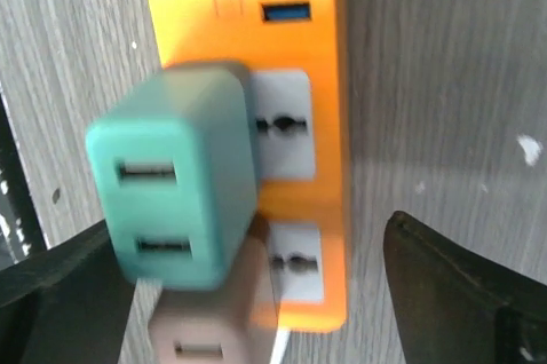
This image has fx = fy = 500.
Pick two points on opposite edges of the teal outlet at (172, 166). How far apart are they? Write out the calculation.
True size ~ 5.0 cm
Edge pixels: (165, 71), (181, 288)
Size in pixels = sqrt((181 - 165)**2 + (288 - 71)**2) = 218 px
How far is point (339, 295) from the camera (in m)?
0.17
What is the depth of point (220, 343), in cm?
12.1
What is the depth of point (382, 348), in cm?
21.8
